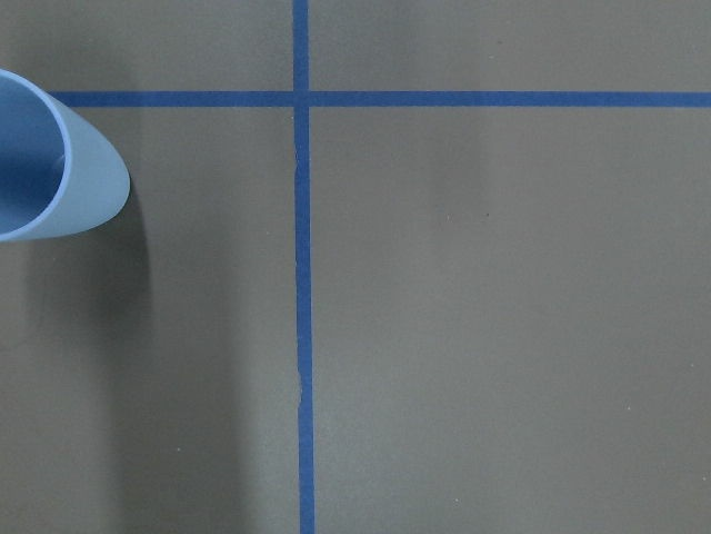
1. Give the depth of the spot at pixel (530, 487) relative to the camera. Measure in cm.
around 36.5 centimeters
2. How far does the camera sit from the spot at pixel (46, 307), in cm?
around 33.8 centimeters
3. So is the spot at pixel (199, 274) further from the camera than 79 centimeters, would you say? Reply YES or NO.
NO
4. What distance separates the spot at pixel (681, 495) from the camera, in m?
around 0.372 meters
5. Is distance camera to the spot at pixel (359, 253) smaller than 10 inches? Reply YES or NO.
NO
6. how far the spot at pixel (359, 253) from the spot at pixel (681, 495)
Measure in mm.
around 295 millimeters
